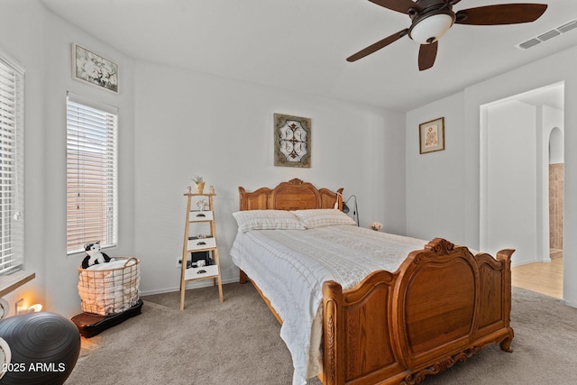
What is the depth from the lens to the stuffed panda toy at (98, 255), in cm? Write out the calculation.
Edges: (81, 266), (112, 258)
Real span across the view ≈ 29.2 cm
Span in pixels = √((112 − 81)² + (266 − 258)²) = 32 px
Focal length ≈ 260 px
Distance = focal length × real span / span in pixels = 260 × 29.2 / 32 = 237.2 cm
